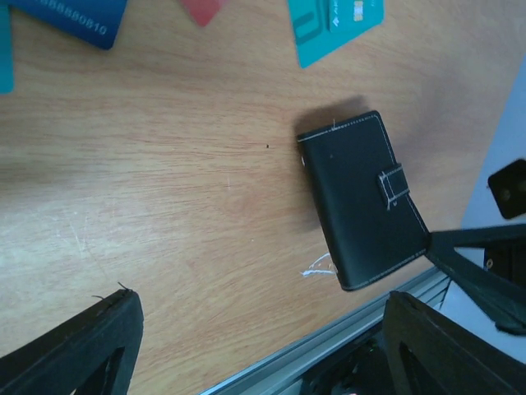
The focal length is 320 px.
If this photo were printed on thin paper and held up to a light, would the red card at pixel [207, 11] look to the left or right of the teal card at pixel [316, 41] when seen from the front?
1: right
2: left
2
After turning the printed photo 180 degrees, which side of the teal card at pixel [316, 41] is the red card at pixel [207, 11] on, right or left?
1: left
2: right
2
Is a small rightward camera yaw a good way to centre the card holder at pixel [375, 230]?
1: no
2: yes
2
